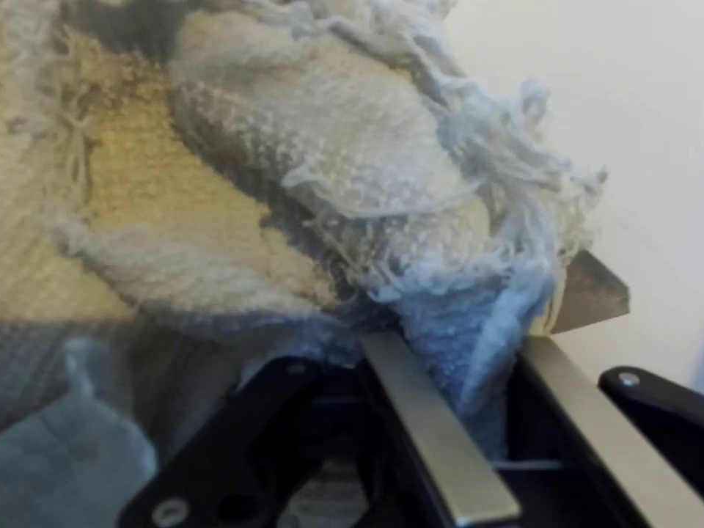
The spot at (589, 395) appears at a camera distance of 11 cm.
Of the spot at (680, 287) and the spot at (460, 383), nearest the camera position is the spot at (460, 383).
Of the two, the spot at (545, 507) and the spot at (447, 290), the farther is the spot at (447, 290).
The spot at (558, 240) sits 12 cm from the camera.
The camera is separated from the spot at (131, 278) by 12 cm.
